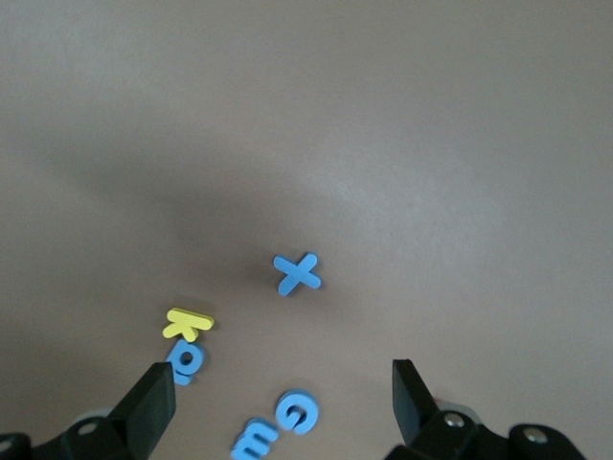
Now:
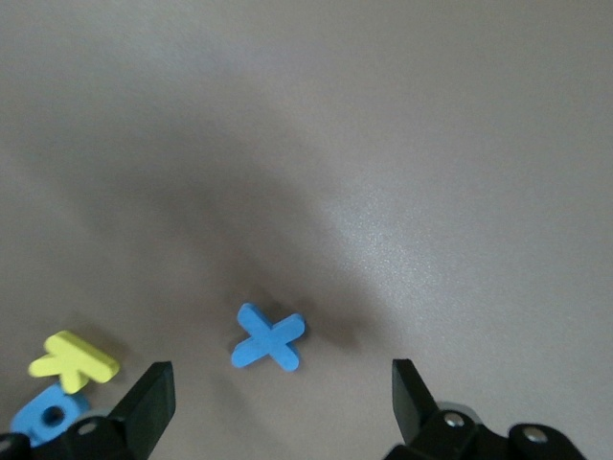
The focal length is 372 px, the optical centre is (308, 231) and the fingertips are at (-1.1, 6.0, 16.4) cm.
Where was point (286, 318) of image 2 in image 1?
[304, 256]
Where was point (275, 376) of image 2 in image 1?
[308, 294]
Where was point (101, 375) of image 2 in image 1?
[204, 326]
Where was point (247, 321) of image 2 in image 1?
[281, 266]
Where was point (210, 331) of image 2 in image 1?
[260, 279]
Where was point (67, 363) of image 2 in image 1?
[183, 324]
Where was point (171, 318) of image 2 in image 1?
[233, 279]
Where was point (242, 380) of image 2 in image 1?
[290, 304]
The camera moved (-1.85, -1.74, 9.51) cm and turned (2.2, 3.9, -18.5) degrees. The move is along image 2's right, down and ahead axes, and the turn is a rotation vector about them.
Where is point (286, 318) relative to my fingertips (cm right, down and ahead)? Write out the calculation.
In image 1: (304, 256)
Lens distortion: small
Without the rotation = (304, 256) rotated by (-2.2, -3.9, 18.5) degrees = (269, 264)
Shift in y = 264 - 318 = -54 px
Pixels from centre = 264 - 231 = 33 px
Depth = (focal length * move down - pixels from centre * move ahead) / shift = (372 * (-1.74) - 33 * 9.51) / (-54) = (-647.28 - 313.83) / (-54) = -961.11 / (-54) = 17.8 cm
Right of the camera = (x - centre x) * depth / focal length = (286 - 308) * 17.8 / 372 = -1.1 cm
Down from the camera = (y - centre y) * depth / focal length = (318 - 231) * 17.8 / 372 = 4.2 cm
Offset = (right, down, depth) - fingertips = (-1.1, 4.2, 17.8) - (-1.1, 6.0, 16.4) = (0.0, -1.8, 1.4) cm
Would closing now pinch that exact spot? no
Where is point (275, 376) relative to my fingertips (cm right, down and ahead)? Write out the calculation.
In image 1: (308, 294)
Lens distortion: small
Without the rotation = (308, 294) rotated by (-2.2, -3.9, 18.5) degrees = (260, 301)
Shift in y = 301 - 376 = -75 px
Pixels from centre = 301 - 231 = 70 px
Depth = (focal length * move down - pixels from centre * move ahead) / shift = (372 * (-1.74) - 70 * 9.51) / (-75) = (-647.28 - 665.7) / (-75) = -1312.98 / (-75) = 17.5 cm
Right of the camera = (x - centre x) * depth / focal length = (275 - 308) * 17.5 / 372 = -1.6 cm
Down from the camera = (y - centre y) * depth / focal length = (376 - 231) * 17.5 / 372 = 6.8 cm
Offset = (right, down, depth) - fingertips = (-1.6, 6.8, 17.5) - (-1.1, 6.0, 16.4) = (-0.5, 0.8, 1.1) cm
Would closing now pinch that exact spot? maybe
